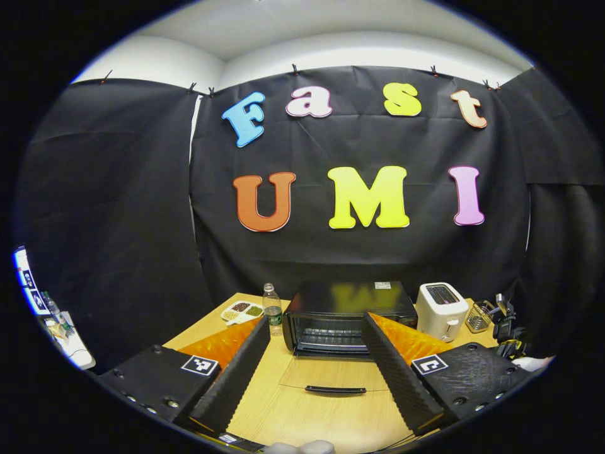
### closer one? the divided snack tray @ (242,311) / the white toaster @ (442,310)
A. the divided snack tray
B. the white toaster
B

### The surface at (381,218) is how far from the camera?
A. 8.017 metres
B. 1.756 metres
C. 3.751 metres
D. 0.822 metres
D

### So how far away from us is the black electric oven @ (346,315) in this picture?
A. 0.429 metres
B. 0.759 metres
A

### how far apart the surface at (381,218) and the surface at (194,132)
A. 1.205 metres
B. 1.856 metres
A

